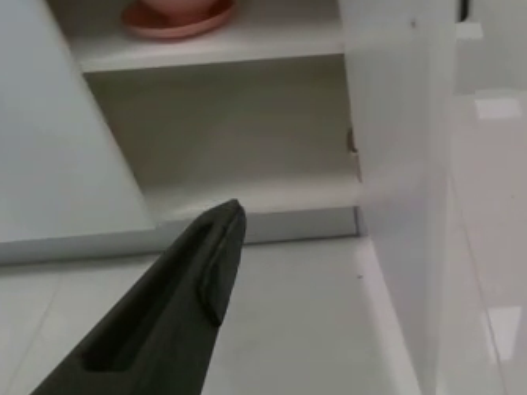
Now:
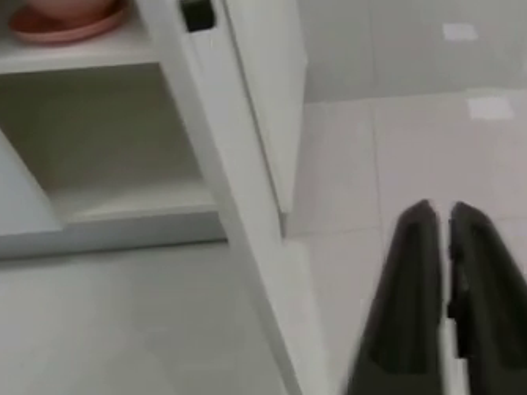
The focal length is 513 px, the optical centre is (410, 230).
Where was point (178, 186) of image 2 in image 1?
[267, 185]
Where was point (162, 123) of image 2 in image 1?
[240, 121]
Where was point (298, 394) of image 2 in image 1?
[431, 394]
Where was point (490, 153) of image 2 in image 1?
out of view
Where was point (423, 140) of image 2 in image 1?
[494, 139]
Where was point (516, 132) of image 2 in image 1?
out of view
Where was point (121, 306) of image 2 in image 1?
hidden
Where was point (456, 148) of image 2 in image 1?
out of view
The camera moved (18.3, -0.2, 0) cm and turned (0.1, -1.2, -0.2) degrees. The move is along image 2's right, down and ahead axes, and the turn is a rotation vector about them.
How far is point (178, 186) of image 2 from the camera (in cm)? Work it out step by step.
In image 1: (267, 185)
Lens distortion: small
Corrected for the turn = (267, 185) rotated by (-0.1, 1.2, 0.2) degrees = (279, 186)
Shift in x = 279 - 178 = 101 px
Pixels from centre = 279 - 410 = -131 px
Depth = (focal length × move right - pixels from centre × move ahead) / shift = (513 × 18.3 - (-131) × 0) / 101 = (9387.9 - 0) / 101 = 9387.9 / 101 = 92.9 cm
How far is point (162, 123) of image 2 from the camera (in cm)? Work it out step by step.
In image 1: (240, 121)
Lens distortion: small
Corrected for the turn = (240, 121) rotated by (-0.1, 1.2, 0.2) degrees = (252, 122)
Shift in x = 252 - 162 = 90 px
Pixels from centre = 252 - 410 = -158 px
Depth = (focal length × move right - pixels from centre × move ahead) / shift = (513 × 18.3 - (-158) × 0) / 90 = (9387.9 - 0) / 90 = 9387.9 / 90 = 104.3 cm
